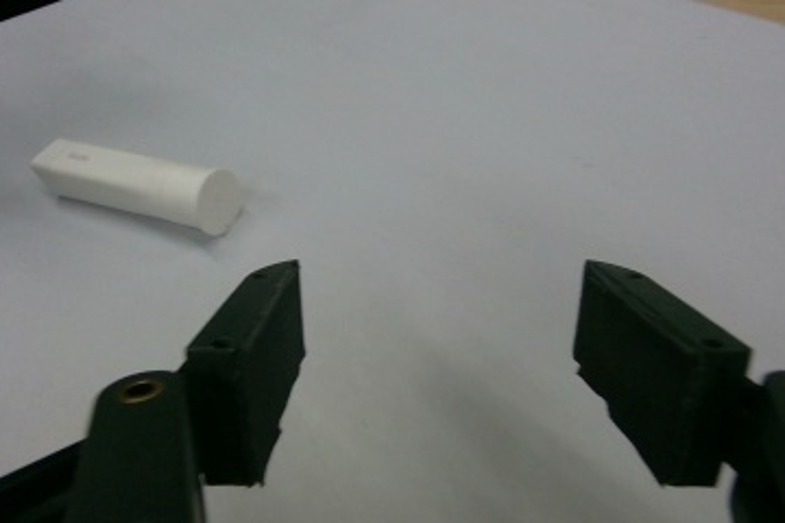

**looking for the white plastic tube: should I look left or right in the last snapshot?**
Left

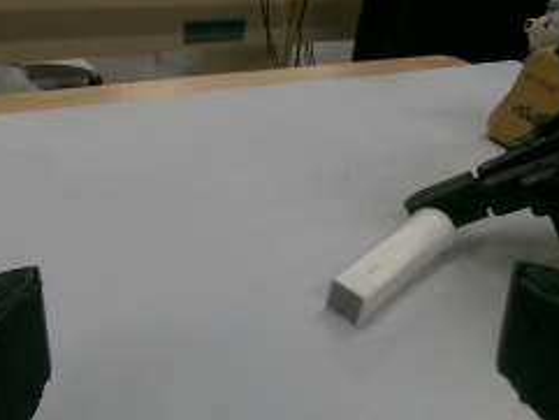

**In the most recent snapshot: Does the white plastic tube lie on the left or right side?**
Right

